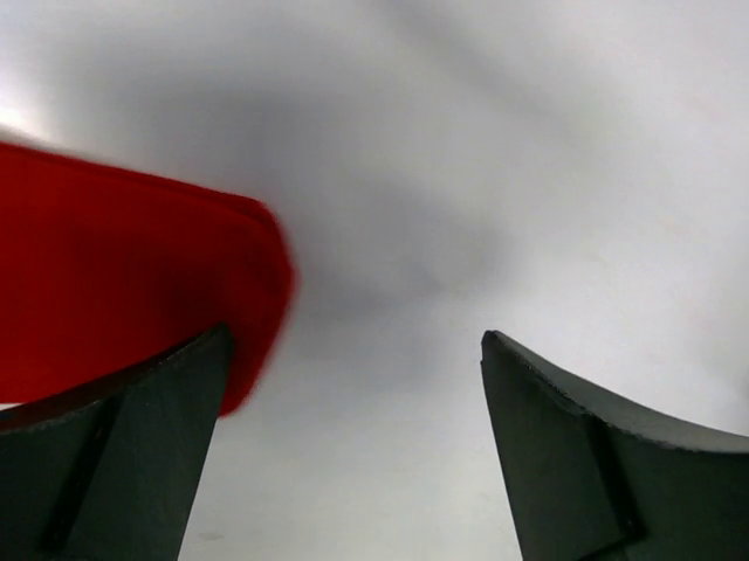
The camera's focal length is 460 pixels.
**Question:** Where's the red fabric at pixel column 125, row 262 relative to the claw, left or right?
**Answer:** Left

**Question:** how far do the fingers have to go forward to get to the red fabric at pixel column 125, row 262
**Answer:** About 1 centimetre

